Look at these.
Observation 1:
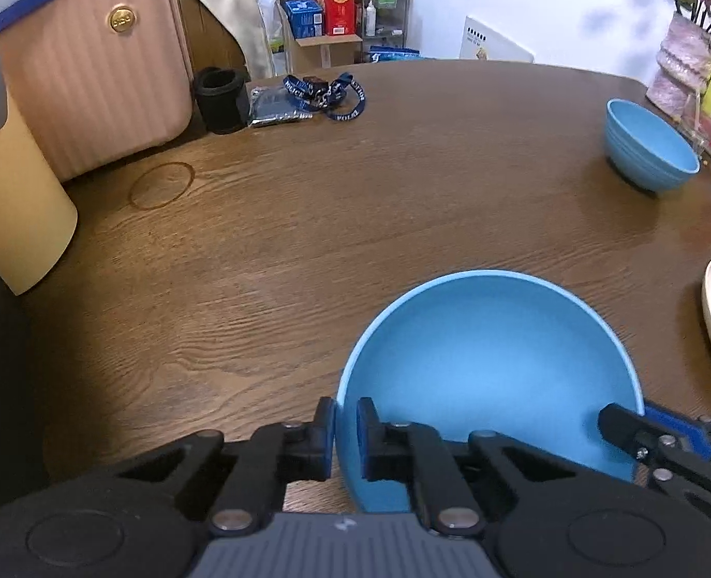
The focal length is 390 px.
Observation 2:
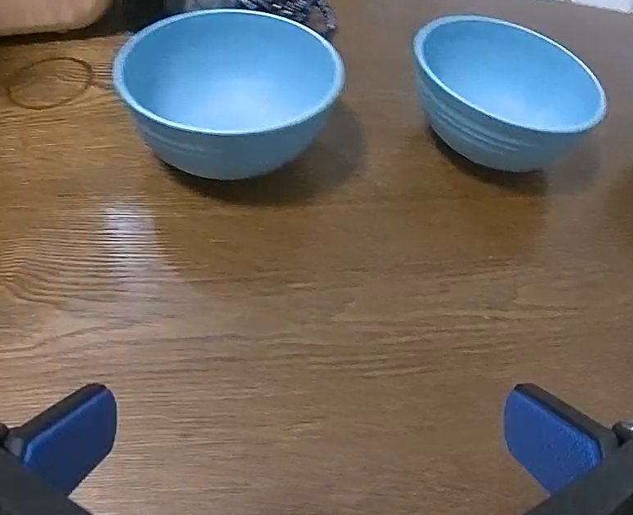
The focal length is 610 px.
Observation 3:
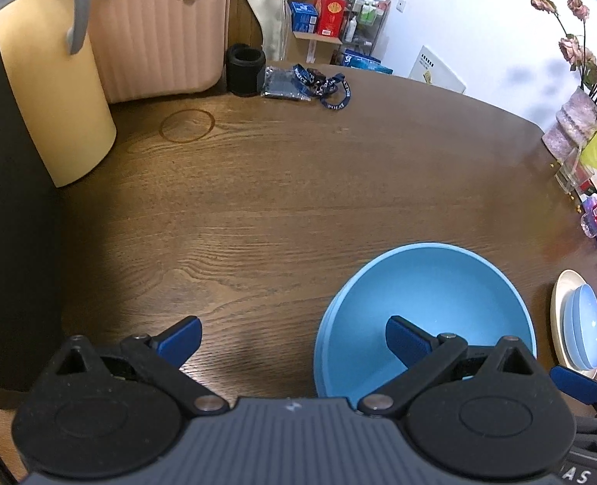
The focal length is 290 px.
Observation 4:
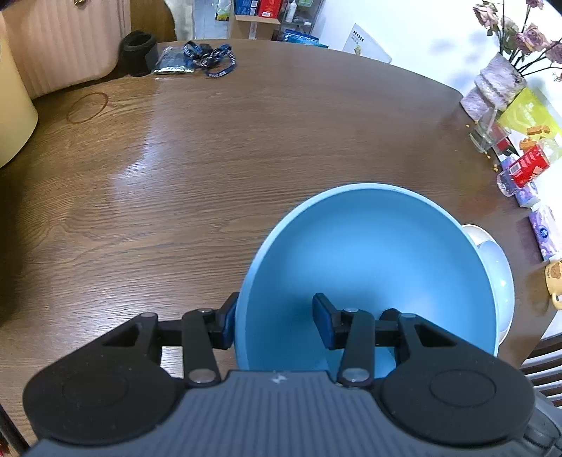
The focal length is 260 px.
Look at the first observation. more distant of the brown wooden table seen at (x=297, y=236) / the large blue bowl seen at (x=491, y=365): The brown wooden table
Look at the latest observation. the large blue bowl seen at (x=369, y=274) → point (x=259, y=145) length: 23.5 centimeters
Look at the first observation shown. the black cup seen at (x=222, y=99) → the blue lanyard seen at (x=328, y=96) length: 12.8 centimeters
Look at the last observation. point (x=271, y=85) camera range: 38.9 centimeters
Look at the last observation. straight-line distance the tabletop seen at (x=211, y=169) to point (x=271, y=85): 20.5 centimeters
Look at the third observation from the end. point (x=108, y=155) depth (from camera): 41.7 centimeters
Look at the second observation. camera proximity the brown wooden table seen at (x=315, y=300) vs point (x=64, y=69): The brown wooden table seen at (x=315, y=300)
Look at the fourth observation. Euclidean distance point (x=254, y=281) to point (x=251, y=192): 20.6 centimeters
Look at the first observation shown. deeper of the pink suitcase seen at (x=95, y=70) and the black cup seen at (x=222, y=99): The black cup
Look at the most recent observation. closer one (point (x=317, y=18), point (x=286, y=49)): Point (x=286, y=49)
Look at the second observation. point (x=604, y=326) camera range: 36.7 centimeters
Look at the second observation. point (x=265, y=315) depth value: 34.8 centimeters
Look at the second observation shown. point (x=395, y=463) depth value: 29.8 centimeters
